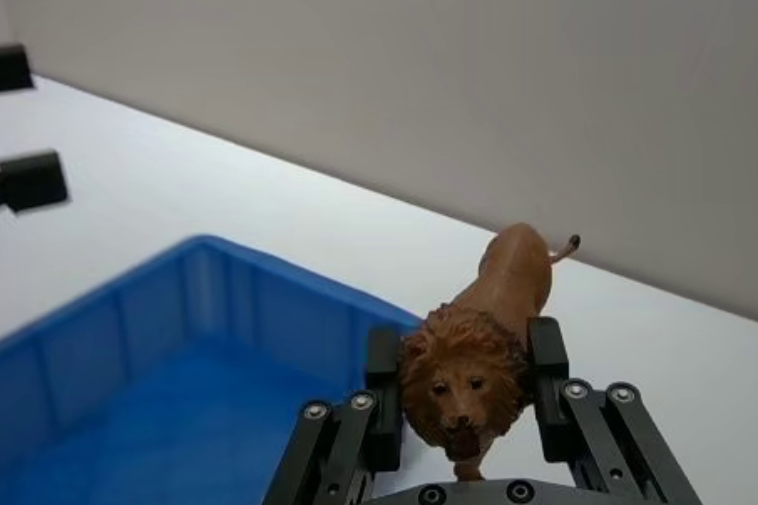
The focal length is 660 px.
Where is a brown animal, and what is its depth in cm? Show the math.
Location: (466, 380)
Edge pixels: (421, 328), (526, 360)
Apparent span = sqrt((526 - 421)^2 + (360 - 328)^2) = 110 px
Actual span ≈ 2.6 cm
Distance from the camera = focal length * actual span / apparent span = 660 * 2.6 / 110 = 15.6 cm
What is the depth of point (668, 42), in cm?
48.1
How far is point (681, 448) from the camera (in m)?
0.39
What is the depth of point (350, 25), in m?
0.60
